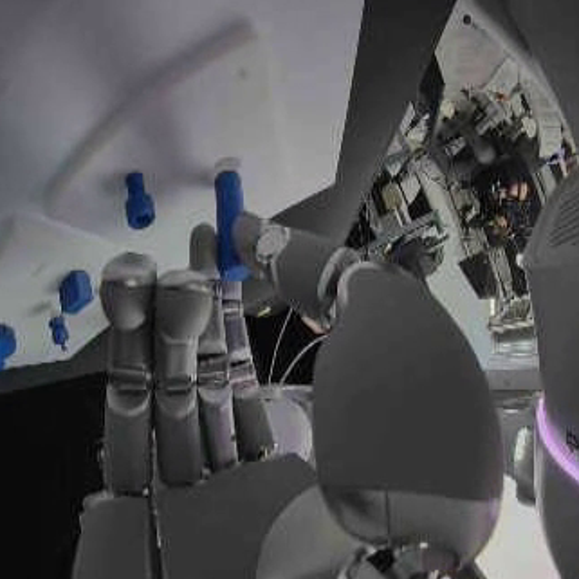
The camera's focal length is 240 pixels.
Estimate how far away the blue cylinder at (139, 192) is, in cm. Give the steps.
Real span: about 2.2 cm
Endpoints: (139, 172), (139, 228)
Span in the image = 228 - 172 = 56 px
Distance = focal length * real span / span in the image = 240 * 2.2 / 56 = 9.4 cm
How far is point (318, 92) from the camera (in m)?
0.11
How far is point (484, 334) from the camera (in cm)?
286.1
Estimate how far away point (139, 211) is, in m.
0.09
